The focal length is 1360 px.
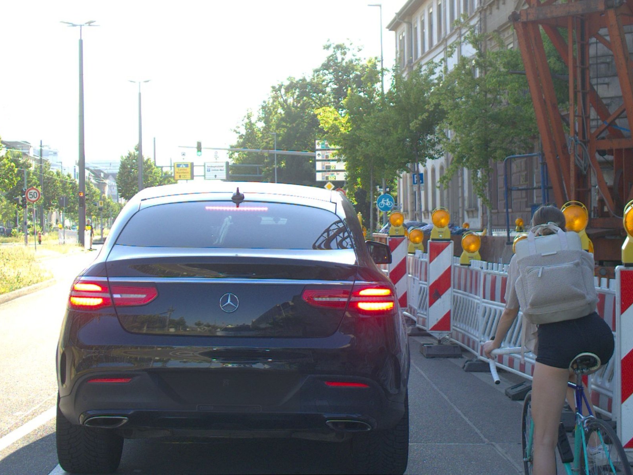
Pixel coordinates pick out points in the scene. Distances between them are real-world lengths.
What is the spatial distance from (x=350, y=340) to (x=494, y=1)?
45046mm

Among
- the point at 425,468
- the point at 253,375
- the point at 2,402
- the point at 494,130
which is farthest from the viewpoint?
the point at 494,130

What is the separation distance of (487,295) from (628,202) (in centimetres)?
218

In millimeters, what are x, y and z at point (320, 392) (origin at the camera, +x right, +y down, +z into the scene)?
(21, 796, 6995)

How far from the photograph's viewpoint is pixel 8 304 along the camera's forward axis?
75.5ft

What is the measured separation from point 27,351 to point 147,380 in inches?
331

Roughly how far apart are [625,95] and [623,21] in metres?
3.10

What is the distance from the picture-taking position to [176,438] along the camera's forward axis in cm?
780

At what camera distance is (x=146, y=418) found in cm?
699

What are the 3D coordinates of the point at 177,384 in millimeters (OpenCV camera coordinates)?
(-717, 757, 6994)

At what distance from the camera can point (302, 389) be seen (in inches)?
275

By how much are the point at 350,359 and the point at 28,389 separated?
555 centimetres

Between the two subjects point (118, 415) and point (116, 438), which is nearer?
point (118, 415)

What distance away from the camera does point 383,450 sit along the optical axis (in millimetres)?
7687

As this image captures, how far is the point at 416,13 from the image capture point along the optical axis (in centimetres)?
6913

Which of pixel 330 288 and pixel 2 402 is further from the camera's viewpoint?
pixel 2 402

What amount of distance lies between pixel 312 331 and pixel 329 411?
1.36 ft

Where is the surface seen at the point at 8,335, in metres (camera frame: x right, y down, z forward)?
(-3.95, 1.24, 17.32)

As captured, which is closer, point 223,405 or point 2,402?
point 223,405

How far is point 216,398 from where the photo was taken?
6.86 meters

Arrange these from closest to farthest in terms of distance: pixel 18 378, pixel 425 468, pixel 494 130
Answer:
pixel 425 468 < pixel 18 378 < pixel 494 130

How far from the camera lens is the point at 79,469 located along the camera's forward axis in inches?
298

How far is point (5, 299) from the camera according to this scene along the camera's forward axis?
22976mm
